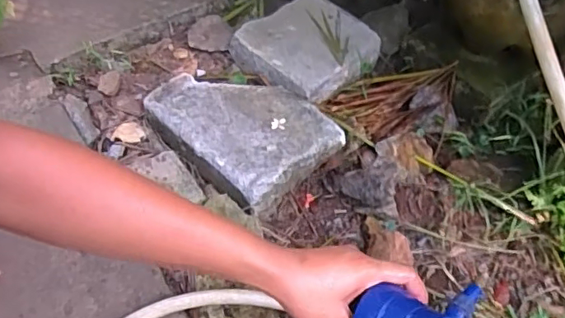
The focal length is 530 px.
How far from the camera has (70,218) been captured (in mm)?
391

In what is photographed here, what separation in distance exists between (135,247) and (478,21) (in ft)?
2.321

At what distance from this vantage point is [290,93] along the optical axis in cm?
86.2

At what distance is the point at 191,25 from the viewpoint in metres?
1.018

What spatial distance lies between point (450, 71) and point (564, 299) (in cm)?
38.8

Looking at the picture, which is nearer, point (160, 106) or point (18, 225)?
point (18, 225)

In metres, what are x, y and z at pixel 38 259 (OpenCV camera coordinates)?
(-0.318, 0.130, 0.673)

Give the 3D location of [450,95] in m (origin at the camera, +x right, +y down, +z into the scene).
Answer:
(0.279, -0.108, 0.907)

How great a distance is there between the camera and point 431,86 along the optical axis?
92.2 centimetres

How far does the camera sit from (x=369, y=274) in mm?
491

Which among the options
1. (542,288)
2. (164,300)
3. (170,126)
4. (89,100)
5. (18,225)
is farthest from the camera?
(89,100)

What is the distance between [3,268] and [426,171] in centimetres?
62.4

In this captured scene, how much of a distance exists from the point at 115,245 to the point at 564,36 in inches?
31.65

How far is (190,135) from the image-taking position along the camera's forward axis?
31.44 inches

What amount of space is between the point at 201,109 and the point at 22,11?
1.577ft

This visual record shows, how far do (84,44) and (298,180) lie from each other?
1.528ft

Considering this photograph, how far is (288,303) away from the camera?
1.532 feet

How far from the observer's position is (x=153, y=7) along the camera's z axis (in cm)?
101.8

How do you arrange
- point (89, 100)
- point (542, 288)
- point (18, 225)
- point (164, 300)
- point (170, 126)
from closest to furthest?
point (18, 225)
point (164, 300)
point (542, 288)
point (170, 126)
point (89, 100)

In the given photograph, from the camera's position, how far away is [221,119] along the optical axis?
82.3 centimetres

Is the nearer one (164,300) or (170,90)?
(164,300)

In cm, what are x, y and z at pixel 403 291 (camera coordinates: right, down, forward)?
(10.8, 11.9, 49.4)
